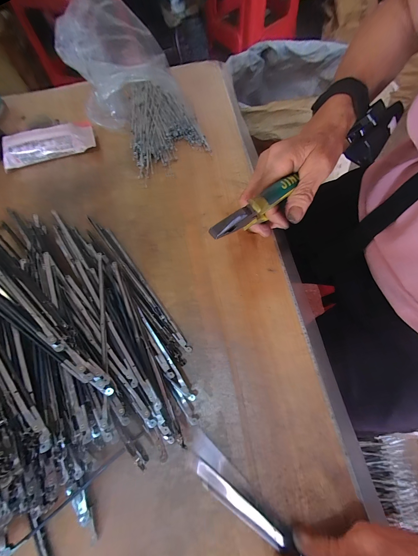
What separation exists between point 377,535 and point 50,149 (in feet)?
1.78

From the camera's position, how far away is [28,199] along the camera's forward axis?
323 mm

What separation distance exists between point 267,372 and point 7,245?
1.139 feet

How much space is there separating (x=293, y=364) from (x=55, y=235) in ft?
1.08

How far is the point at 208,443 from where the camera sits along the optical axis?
0.22 meters

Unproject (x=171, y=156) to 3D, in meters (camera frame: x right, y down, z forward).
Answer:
(-0.054, -0.176, 0.322)

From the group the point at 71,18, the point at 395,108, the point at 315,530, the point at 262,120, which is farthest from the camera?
the point at 262,120

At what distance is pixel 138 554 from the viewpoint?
0.653ft

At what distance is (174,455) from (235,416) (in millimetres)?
68

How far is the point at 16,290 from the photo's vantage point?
21.6cm

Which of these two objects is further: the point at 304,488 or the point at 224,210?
the point at 224,210

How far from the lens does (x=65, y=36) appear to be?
11.57 inches

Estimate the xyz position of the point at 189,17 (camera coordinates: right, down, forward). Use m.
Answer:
(-0.118, -1.637, 1.378)

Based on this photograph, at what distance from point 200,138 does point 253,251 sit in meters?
0.19

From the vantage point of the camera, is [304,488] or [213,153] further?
[213,153]

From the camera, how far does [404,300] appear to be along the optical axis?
0.28 metres

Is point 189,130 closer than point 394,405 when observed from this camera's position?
No

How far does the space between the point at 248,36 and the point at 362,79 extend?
1.45 m

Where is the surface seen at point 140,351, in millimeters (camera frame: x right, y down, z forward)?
(-68, 74, 228)

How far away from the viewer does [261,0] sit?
43.43 inches

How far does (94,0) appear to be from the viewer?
0.29m

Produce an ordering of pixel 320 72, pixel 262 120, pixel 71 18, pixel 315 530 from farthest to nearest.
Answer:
pixel 320 72 → pixel 262 120 → pixel 71 18 → pixel 315 530

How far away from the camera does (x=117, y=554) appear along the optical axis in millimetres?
201
